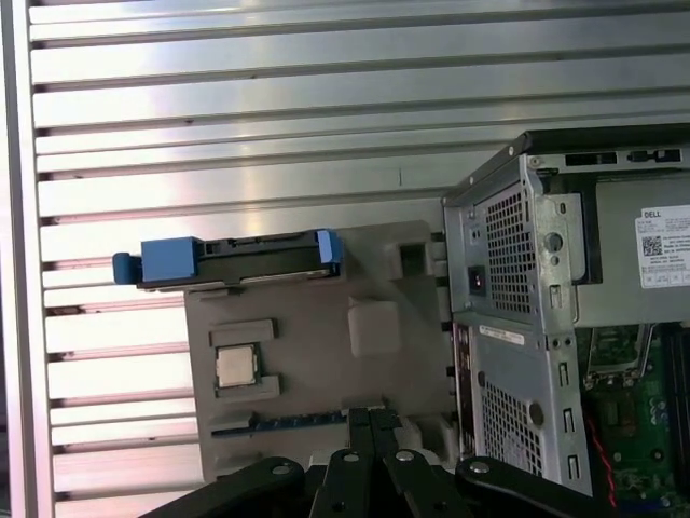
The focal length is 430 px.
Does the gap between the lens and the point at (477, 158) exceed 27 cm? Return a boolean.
True

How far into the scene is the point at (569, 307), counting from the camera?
0.210 m.

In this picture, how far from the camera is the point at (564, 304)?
0.209 m.

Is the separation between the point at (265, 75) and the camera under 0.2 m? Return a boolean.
False

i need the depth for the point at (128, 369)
0.372 m.

